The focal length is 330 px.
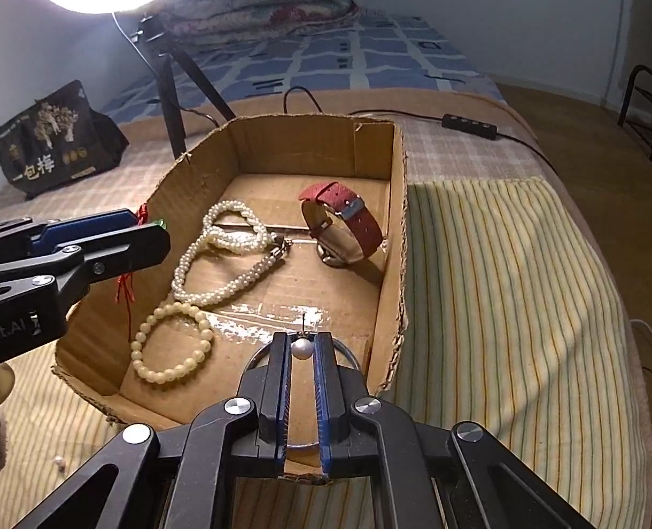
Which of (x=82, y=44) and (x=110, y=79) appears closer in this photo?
(x=82, y=44)

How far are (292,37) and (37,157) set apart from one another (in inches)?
31.78

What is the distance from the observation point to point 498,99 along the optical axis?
1.472ft

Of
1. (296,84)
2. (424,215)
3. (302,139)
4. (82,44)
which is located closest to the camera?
(424,215)

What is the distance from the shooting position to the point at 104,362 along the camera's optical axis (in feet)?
0.55

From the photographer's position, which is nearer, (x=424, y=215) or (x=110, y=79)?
(x=424, y=215)

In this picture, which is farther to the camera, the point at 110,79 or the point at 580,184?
the point at 580,184

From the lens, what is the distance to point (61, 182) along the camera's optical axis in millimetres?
383

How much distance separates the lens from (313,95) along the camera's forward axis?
45.2 centimetres

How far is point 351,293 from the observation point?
0.22 metres

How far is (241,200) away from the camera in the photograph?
28.6 centimetres

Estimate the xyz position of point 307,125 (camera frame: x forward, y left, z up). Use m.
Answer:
(0.274, 0.015, 0.124)

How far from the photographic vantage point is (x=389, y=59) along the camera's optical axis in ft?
2.03

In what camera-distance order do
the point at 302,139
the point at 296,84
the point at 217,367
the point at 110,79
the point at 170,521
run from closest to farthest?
the point at 170,521 < the point at 217,367 < the point at 302,139 < the point at 296,84 < the point at 110,79

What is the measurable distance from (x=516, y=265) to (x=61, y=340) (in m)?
0.30

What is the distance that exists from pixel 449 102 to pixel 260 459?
488 mm

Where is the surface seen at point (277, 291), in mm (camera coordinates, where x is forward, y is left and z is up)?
(224, 33, -18)

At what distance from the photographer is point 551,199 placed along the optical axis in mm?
250

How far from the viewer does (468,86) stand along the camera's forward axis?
486 millimetres

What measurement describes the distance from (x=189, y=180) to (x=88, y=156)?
0.867 ft

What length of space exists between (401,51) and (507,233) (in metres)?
0.66

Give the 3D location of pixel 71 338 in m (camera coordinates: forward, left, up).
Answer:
(0.145, 0.146, -0.044)

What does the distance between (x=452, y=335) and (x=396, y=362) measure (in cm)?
8.7
